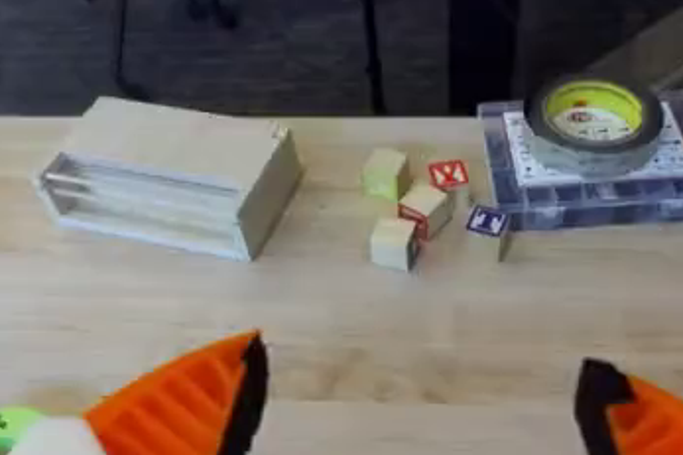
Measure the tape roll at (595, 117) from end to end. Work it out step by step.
Actual size ≈ 10.5 cm
Endpoints: (527, 114), (657, 134)
Size in pixels = √((657 − 527)² + (134 − 114)²) = 132 px
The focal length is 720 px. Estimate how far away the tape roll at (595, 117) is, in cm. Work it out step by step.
Depth = focal length × actual size / size in pixels = 720 × 10.5 / 132 = 57.3 cm
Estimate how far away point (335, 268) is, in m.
0.58
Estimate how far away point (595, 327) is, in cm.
53.8
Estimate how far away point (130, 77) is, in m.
2.27
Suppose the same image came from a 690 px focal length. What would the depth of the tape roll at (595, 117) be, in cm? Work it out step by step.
Depth = focal length × actual size / size in pixels = 690 × 10.5 / 132 = 54.9 cm
